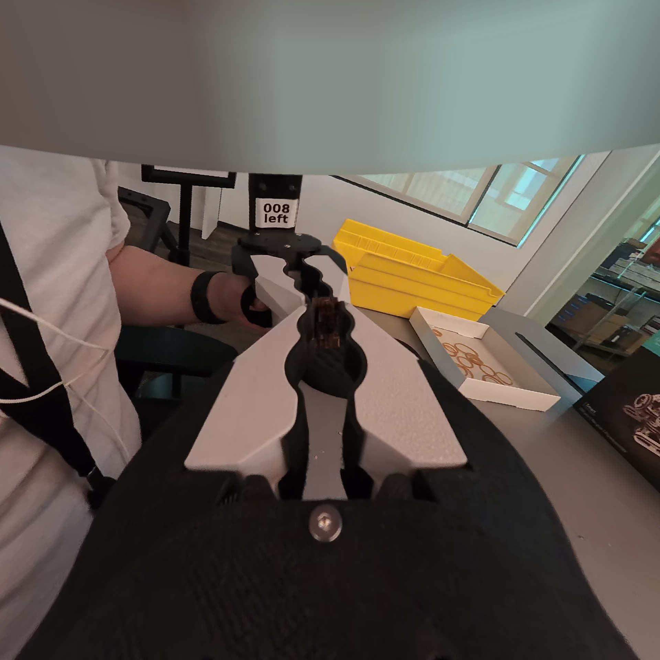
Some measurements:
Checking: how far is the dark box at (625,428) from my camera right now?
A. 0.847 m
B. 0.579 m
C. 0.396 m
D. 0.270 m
C
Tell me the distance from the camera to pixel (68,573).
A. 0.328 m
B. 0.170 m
B
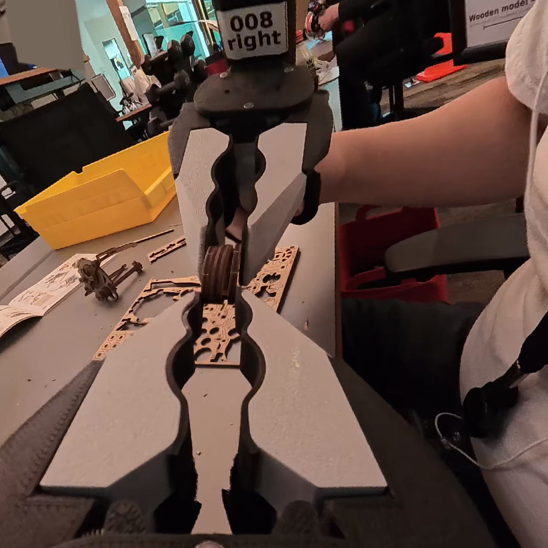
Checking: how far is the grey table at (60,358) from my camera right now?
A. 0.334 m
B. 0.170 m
A
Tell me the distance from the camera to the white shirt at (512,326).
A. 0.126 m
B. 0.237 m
B
